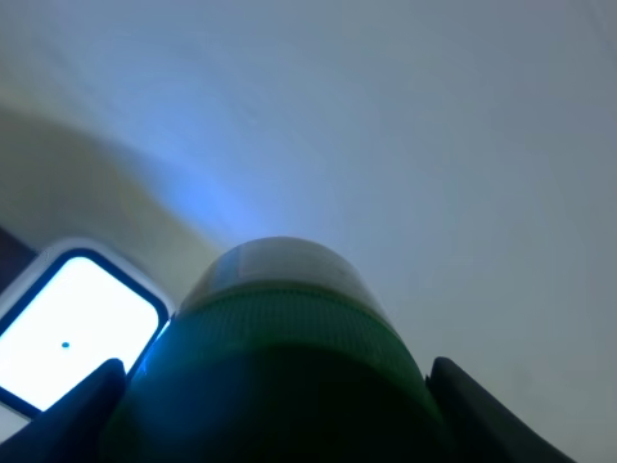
The distance from the camera to the spot at pixel [496, 147] is 0.219 meters.
Of the spot at pixel [494, 95] and the spot at pixel [253, 367], the camera is farther from the spot at pixel [494, 95].
Checking the spot at pixel [378, 193] against the spot at pixel [595, 377], the one with less depth is the spot at pixel [378, 193].
The spot at pixel [373, 378] lies at roughly 0.071 meters from the camera.
In camera coordinates, the spot at pixel [54, 274] has a depth of 0.219 meters.
